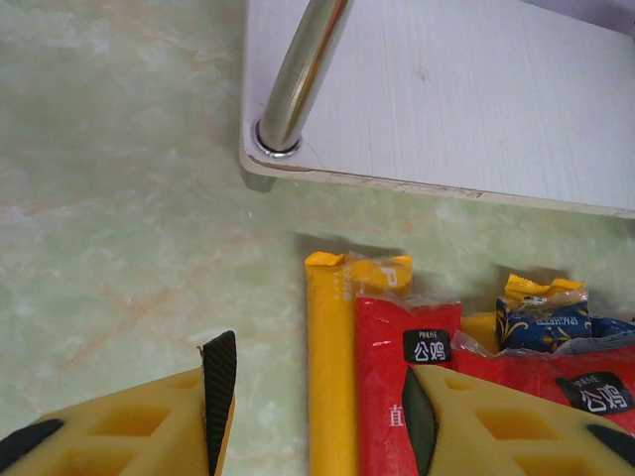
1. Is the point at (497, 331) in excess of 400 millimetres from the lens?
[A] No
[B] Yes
A
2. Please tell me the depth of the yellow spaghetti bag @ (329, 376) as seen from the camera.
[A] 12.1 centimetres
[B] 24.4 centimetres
B
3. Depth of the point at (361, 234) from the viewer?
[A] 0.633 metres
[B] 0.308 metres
B
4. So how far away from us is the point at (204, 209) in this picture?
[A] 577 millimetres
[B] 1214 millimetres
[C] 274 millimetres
C
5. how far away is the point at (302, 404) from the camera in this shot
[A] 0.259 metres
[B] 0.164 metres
A
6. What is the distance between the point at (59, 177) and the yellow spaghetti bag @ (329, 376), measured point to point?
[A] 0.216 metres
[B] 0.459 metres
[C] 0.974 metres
A
